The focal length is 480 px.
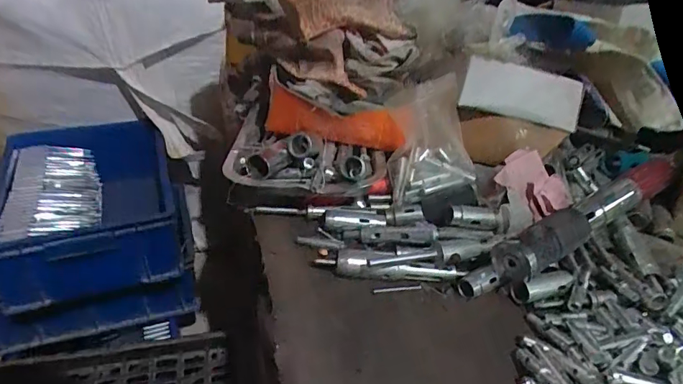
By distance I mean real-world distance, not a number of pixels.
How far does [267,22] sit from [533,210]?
0.371 m

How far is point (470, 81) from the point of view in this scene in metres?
0.555

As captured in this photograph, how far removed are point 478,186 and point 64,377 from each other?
2.223ft

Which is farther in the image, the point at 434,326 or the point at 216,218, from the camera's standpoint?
the point at 216,218

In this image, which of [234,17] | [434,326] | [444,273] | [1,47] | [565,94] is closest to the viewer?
[434,326]

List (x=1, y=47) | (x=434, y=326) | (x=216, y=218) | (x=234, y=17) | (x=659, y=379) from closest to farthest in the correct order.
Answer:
(x=659, y=379) → (x=434, y=326) → (x=234, y=17) → (x=1, y=47) → (x=216, y=218)

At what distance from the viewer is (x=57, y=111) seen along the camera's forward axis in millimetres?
1041

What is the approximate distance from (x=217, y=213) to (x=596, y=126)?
887 millimetres

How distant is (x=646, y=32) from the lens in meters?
0.587

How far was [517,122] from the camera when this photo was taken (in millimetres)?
587

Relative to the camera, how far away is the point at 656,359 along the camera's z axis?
375 millimetres

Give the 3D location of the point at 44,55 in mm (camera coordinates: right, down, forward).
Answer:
(-598, -276, 967)

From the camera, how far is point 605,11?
63.4 centimetres

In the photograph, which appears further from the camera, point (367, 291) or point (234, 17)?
point (234, 17)

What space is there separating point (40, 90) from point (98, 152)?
172mm

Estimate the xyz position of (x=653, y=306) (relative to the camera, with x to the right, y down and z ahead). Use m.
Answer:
(0.291, 0.107, 0.446)

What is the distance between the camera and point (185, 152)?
1.097 meters

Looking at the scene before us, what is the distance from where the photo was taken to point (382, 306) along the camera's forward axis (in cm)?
45.0

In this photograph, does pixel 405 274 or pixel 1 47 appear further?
pixel 1 47

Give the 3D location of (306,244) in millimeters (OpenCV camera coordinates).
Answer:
(-37, 55, 508)

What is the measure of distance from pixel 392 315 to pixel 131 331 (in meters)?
0.739

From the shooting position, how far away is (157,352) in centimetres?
78.1

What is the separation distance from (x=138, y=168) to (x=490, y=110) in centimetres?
81.2
